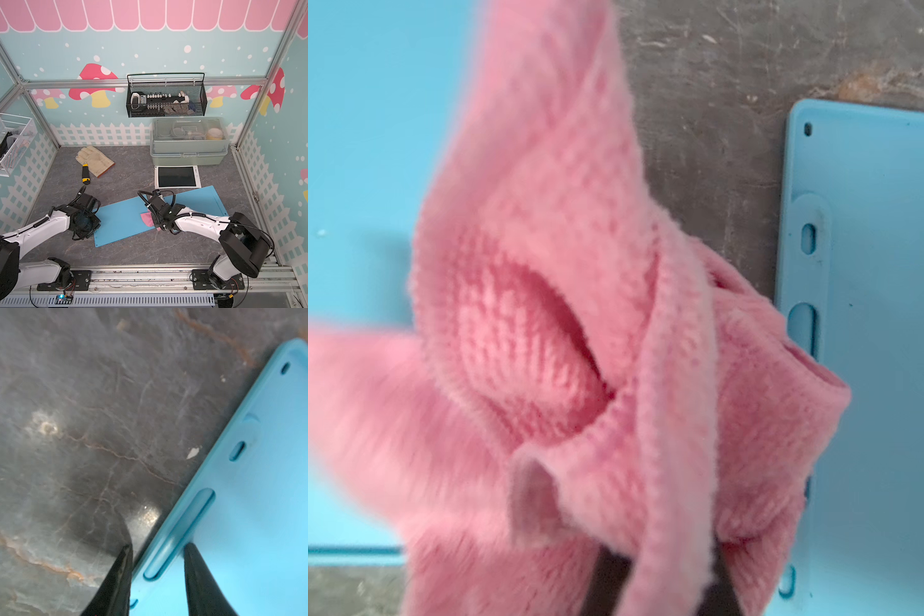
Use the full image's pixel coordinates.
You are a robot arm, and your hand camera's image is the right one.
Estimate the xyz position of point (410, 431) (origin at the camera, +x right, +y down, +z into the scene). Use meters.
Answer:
(-0.049, 0.027, 0.109)

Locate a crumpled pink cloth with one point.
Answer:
(560, 333)

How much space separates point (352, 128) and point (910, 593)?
23.3 centimetres

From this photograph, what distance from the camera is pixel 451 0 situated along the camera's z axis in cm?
14.7

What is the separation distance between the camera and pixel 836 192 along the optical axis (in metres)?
0.137

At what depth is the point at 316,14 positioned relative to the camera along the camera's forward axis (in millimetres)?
149

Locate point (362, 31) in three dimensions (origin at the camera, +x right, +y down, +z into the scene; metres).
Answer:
(-0.085, -0.088, 0.148)

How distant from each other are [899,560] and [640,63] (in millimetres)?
179

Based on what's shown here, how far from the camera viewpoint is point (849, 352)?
0.447 feet

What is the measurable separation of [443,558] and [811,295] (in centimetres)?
12.5

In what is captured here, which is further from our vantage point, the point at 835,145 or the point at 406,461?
the point at 835,145

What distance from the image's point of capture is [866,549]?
136mm

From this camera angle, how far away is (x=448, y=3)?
14.7cm

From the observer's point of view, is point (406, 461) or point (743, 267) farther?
point (743, 267)

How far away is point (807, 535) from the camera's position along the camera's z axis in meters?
0.137

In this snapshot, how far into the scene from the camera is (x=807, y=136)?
13.8cm

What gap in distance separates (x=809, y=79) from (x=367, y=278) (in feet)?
0.535
